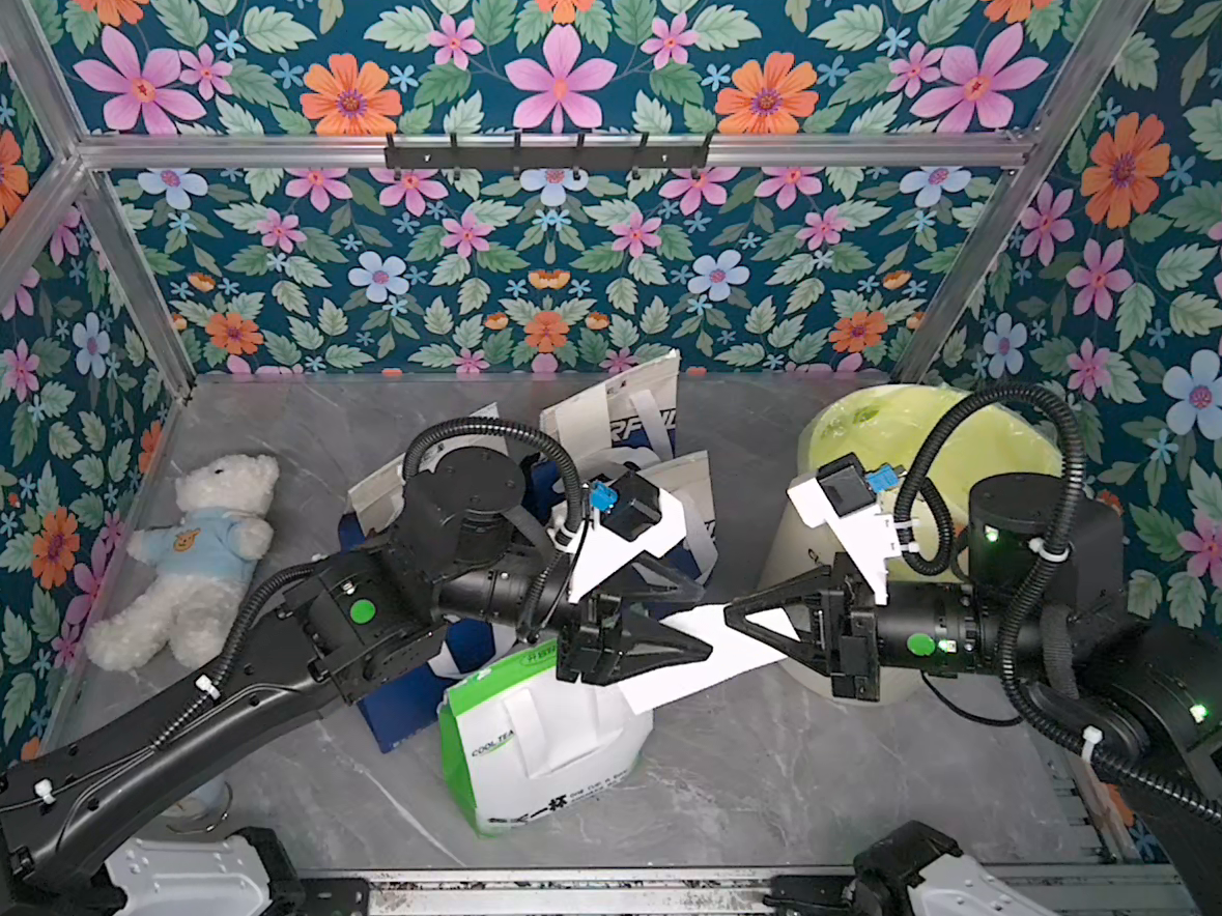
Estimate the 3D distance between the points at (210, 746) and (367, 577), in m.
0.128
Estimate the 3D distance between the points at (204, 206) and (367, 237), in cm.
21.8
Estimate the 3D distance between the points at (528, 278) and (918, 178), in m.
0.536
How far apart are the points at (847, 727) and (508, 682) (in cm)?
46.6
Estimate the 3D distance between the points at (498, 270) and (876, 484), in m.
0.730
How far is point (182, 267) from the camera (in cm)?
110.6
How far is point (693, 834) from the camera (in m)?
0.809
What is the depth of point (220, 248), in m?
1.073
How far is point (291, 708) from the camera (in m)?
0.443
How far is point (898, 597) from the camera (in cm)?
48.5
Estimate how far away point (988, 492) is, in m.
0.446
